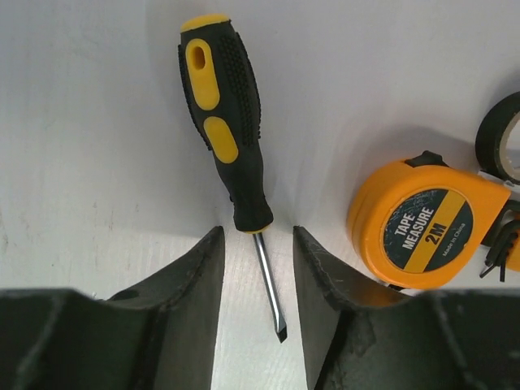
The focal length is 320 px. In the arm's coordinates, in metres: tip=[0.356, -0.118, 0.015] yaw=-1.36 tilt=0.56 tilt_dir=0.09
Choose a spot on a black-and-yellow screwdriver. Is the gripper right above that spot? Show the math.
Black-and-yellow screwdriver: pixel (219, 84)
Going straight down, the gripper lands at: (257, 232)
Offset right in the image: about -0.013 m
Offset up in the image: about 0.066 m
Image right, in the arm's axes = (cos(yaw), sin(yaw)) = (cos(-1.36), sin(-1.36)) = (0.209, -0.978)
Image up, in the arm's axes = (-sin(yaw), cos(yaw)) = (0.978, 0.209)
Move = offset right * image right + offset up * image up = -0.013 * (0.209, -0.978) + 0.066 * (0.978, 0.209) = (0.062, 0.027) m
Goal = tip + move = (0.356, -0.118) + (0.062, 0.027) = (0.418, -0.091) m
Distance to move = sqrt(0.062^2 + 0.027^2) = 0.068 m
Lined up (within 0.02 m)? 0.068 >= 0.02, so no
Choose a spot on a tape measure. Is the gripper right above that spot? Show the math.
Tape measure: pixel (421, 214)
Going straight down, the gripper lands at: (257, 232)
Offset right in the image: about 0.069 m
Offset up in the image: about 0.014 m
Image right, in the arm's axes = (cos(yaw), sin(yaw)) = (cos(-1.36), sin(-1.36)) = (0.209, -0.978)
Image up, in the arm's axes = (-sin(yaw), cos(yaw)) = (0.978, 0.209)
Move = offset right * image right + offset up * image up = 0.069 * (0.209, -0.978) + 0.014 * (0.978, 0.209) = (0.028, -0.065) m
Goal = tip + move = (0.356, -0.118) + (0.028, -0.065) = (0.384, -0.183) m
Distance to move = sqrt(0.028^2 + (-0.065)^2) = 0.071 m
Lined up (within 0.02 m)? 0.071 >= 0.02, so no
